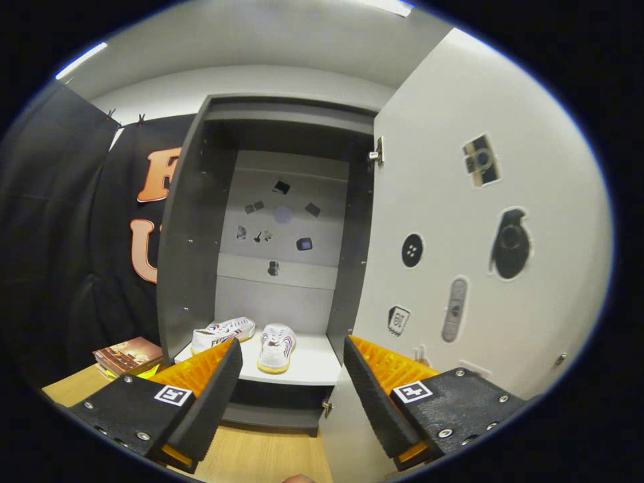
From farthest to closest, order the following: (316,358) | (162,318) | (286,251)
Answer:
(286,251) > (316,358) > (162,318)

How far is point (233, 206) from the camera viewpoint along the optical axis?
601 millimetres

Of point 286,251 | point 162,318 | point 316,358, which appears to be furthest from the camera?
point 286,251

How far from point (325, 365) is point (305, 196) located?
52.1cm

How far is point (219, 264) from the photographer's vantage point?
0.582m

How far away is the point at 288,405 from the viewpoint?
406 mm

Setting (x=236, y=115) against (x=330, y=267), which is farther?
(x=330, y=267)

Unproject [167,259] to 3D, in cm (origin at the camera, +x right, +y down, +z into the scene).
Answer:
(-26.8, 3.3, 31.4)

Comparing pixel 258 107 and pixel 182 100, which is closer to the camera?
pixel 258 107

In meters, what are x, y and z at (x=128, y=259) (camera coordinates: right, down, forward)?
(-0.832, 0.083, 0.677)

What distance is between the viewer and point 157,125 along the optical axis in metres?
0.723

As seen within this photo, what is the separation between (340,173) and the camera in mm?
656

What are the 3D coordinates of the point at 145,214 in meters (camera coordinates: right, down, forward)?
(-0.736, -0.144, 0.701)

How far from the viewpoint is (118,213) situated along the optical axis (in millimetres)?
675

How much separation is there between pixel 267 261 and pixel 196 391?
1.800 ft

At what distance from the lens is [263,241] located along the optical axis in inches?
24.01

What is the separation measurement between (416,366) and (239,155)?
711 millimetres

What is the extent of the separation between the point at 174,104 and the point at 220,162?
0.962 m

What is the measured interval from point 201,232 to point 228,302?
0.266 metres

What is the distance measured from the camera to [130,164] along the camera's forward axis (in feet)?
2.275

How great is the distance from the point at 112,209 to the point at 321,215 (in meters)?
0.974

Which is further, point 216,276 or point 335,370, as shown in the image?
point 216,276

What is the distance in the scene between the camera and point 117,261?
66.4 cm
